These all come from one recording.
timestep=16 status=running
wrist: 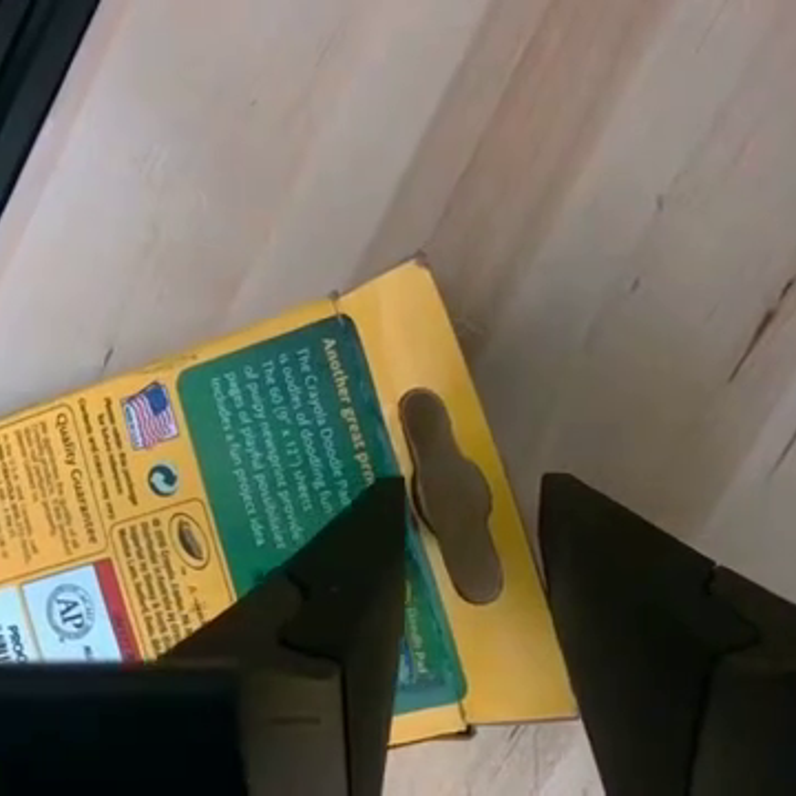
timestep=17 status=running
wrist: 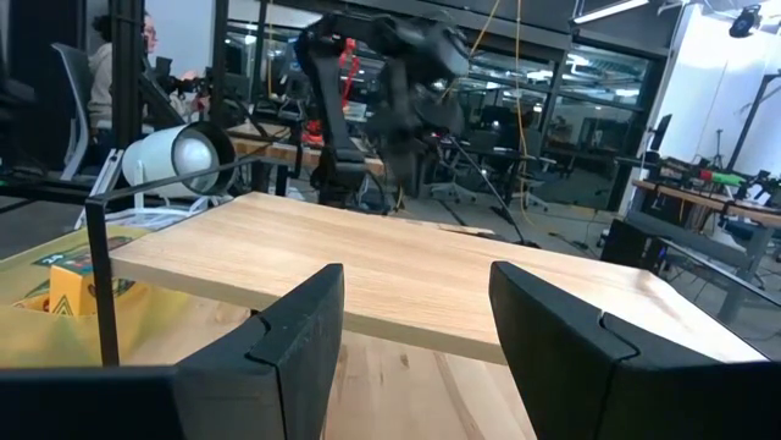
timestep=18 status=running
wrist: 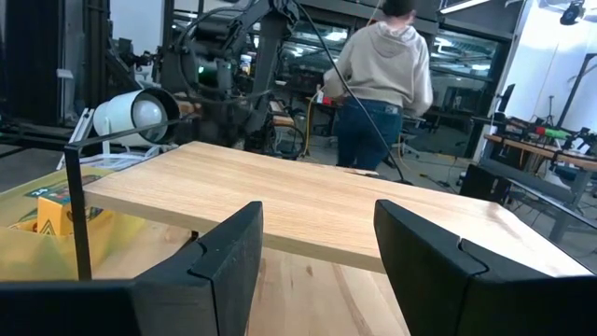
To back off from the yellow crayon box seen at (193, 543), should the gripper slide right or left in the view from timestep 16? Right
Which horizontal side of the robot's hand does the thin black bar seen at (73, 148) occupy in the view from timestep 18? Left
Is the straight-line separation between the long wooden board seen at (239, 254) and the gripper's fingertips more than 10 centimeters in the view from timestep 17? Yes
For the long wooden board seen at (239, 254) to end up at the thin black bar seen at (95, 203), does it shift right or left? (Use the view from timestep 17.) Left
